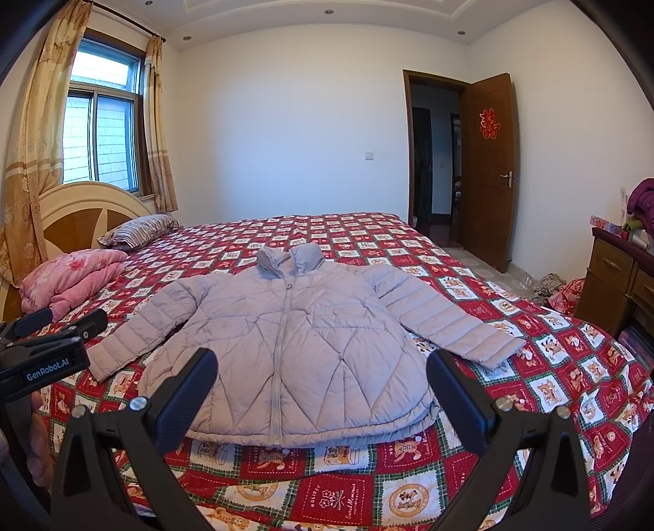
Q1. What's the distance to the surface at (x=333, y=346) from the camera position?
Options: 40.0 cm | 3.9 cm | 8.4 cm | 18.4 cm
A1. 40.0 cm

Q2. Is the surface at (x=278, y=393) less than 70 cm from the camera?
Options: No | Yes
A2. Yes

Q3. Guess how far the surface at (x=236, y=129) is from the lens.
Options: 208.0 cm | 411.1 cm
A3. 208.0 cm

Q4. Report the depth value at the surface at (x=219, y=159).
Options: 218.2 cm | 132.0 cm
A4. 218.2 cm

Q5. If I'm looking through this camera, how far away is the surface at (x=514, y=362)?
Options: 23.4 cm | 33.7 cm
A5. 33.7 cm

